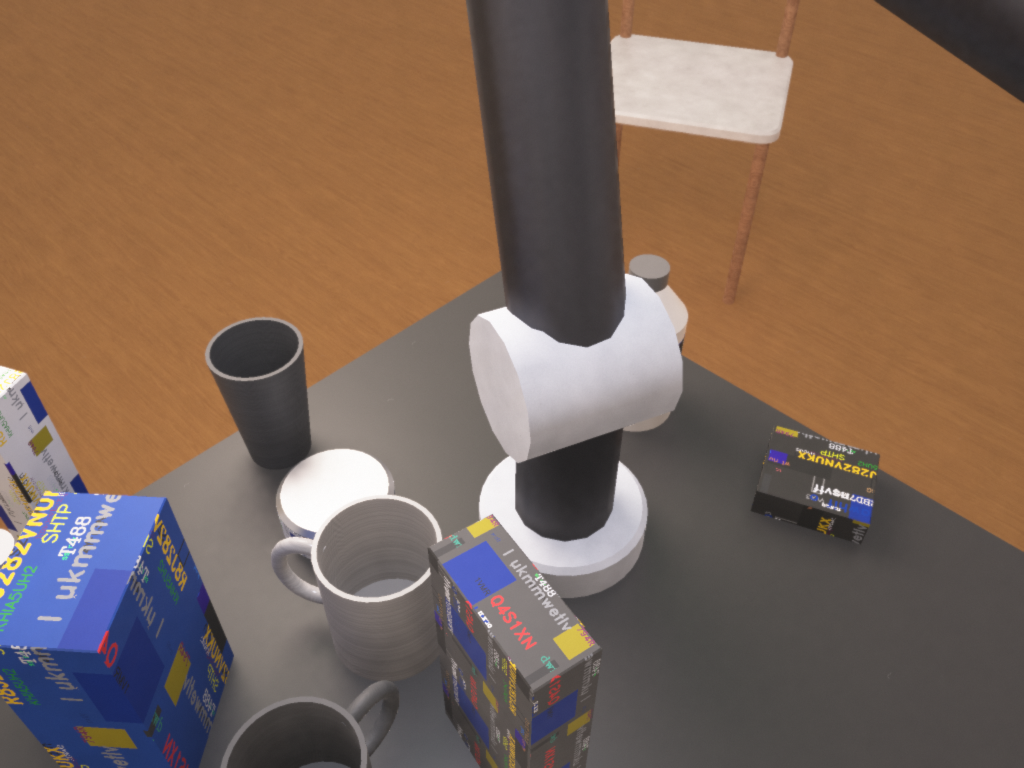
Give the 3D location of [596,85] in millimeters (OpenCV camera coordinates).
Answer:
(42, -148, 438)

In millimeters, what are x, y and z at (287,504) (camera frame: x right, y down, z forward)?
(-159, 86, 627)

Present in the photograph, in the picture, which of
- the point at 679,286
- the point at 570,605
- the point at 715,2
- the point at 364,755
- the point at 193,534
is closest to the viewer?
the point at 364,755

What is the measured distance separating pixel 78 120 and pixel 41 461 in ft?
8.819

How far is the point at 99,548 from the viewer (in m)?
0.442

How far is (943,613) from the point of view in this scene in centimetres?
60.5

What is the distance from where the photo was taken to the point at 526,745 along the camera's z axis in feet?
1.373

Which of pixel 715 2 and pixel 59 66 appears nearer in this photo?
pixel 59 66

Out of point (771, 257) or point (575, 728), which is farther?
point (771, 257)

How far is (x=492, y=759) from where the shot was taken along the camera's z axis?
0.491m

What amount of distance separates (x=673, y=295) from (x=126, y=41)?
326.1 cm

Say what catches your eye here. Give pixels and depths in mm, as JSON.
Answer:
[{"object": "cup", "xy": [265, 398], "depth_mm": 632}, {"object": "box", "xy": [817, 484], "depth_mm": 653}]

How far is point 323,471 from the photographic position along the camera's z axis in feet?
2.130

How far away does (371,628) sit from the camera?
1.715 ft

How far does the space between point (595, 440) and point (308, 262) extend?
1873 millimetres

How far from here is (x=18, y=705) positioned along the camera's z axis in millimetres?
445

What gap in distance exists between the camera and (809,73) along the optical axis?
3.090m

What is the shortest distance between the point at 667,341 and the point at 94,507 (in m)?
0.323
